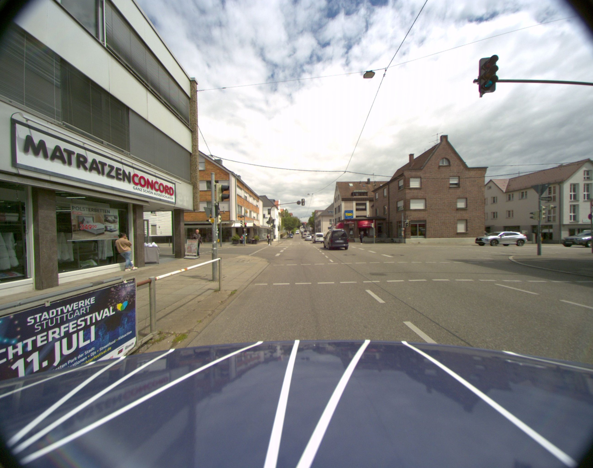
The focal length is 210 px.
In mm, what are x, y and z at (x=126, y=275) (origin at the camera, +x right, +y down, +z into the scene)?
(-6661, 1515, 8118)

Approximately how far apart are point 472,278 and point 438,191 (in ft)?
83.2

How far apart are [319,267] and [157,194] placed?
8.34 meters

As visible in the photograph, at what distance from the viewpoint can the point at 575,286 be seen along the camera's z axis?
20.4ft

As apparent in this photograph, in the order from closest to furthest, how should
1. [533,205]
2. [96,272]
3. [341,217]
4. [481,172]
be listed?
[96,272]
[481,172]
[533,205]
[341,217]

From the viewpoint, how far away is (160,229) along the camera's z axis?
3174 centimetres

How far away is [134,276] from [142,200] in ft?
10.1

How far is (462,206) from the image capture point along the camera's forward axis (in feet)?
92.3

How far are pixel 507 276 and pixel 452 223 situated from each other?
24.4m

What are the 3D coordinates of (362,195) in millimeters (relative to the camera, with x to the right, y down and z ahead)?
(15736, -9983, 50976)

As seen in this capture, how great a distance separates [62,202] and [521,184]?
163 feet

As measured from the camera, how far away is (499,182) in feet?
115

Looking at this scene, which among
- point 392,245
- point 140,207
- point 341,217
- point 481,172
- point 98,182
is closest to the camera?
point 98,182

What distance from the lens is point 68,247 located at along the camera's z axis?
7.22m

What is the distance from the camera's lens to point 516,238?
22721mm

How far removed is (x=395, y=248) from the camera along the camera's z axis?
21672 mm

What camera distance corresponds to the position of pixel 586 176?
2648cm

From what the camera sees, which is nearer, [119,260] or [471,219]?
[119,260]

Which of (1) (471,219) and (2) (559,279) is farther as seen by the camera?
(1) (471,219)

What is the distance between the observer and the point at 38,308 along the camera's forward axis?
182 inches

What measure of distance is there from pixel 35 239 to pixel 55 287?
1445 millimetres

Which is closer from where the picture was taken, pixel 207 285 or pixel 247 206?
pixel 207 285

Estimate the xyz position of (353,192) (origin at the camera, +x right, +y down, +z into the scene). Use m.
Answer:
(13.74, -10.74, 50.95)
